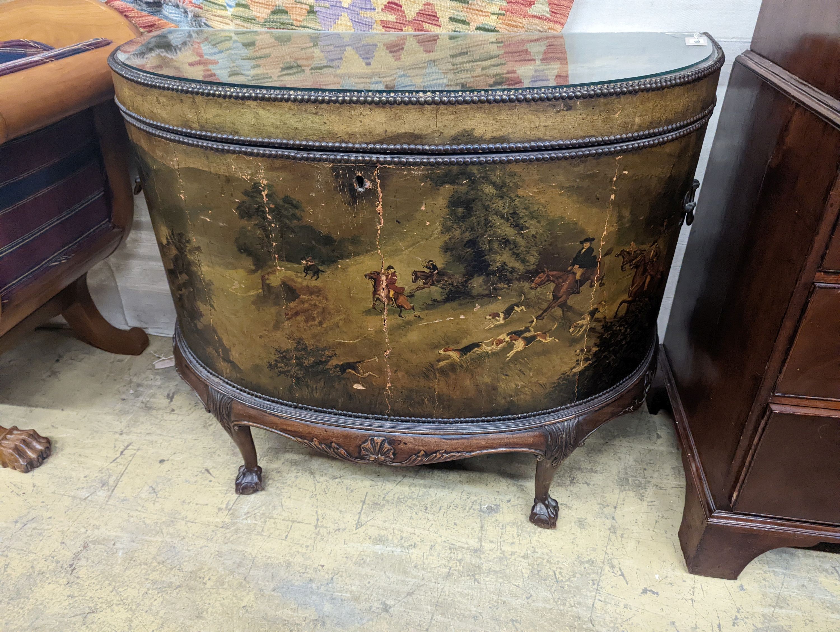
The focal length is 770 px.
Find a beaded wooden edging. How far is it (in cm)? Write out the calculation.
Pixel: (422, 96)
Edges: (120, 75), (721, 62)
Span in the image = √((721 − 120)² + (75 − 62)²) = 601 px
Physical span ≈ 83.9 cm
Depth = focal length × physical span / span in the image = 770 × 83.9 / 601 = 107.5 cm
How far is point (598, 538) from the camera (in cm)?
147.8
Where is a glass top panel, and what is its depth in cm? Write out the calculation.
Pixel: (411, 58)
Edges: (117, 54), (705, 58)
Span in the image = √((705 − 117)² + (58 − 54)²) = 588 px
Physical span ≈ 98.1 cm
Depth = focal length × physical span / span in the image = 770 × 98.1 / 588 = 128.5 cm
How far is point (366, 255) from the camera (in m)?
1.194
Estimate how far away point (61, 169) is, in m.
1.574
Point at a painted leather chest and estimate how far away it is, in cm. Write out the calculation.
Pixel: (417, 227)
Edges: (152, 218), (677, 231)
Span in the image = √((677 − 152)² + (231 − 218)²) = 525 px
Physical span ≈ 82.6 cm
Depth = focal length × physical span / span in the image = 770 × 82.6 / 525 = 121.1 cm
